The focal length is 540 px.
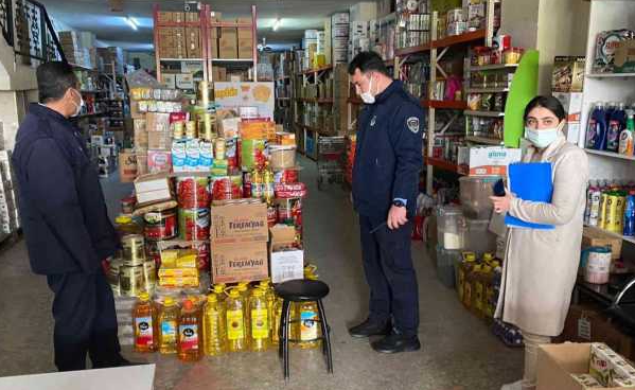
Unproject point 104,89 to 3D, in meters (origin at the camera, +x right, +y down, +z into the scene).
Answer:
(-4.76, -2.36, 11.89)

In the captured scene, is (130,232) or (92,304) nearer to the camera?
(92,304)

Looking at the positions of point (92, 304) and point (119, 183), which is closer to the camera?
point (92, 304)

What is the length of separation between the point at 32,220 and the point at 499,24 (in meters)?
4.00

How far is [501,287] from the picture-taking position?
2.65 metres

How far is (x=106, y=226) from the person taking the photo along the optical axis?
2747 millimetres

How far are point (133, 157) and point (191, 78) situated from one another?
2.47 meters

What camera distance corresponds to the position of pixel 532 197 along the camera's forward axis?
2.41m

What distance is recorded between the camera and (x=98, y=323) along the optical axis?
2882 mm

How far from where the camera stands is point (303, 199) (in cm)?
808

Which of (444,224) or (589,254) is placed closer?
(589,254)

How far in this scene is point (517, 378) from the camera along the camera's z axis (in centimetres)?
299

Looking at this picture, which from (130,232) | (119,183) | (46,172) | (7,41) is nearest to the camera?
(46,172)

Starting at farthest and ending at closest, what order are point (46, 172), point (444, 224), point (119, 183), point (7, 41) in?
1. point (119, 183)
2. point (7, 41)
3. point (444, 224)
4. point (46, 172)

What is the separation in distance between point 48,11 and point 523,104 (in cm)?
899

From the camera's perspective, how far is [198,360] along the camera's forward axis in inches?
126

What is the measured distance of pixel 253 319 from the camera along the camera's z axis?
3.30 m

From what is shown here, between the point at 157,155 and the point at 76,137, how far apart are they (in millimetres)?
1358

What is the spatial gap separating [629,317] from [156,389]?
240 centimetres

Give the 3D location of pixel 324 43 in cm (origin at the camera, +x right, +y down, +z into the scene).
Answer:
(15, -308, 1090)

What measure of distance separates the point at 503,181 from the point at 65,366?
234 centimetres

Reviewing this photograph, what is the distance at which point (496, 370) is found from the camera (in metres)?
3.07

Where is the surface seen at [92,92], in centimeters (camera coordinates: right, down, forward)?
(-457, -208, 1080)
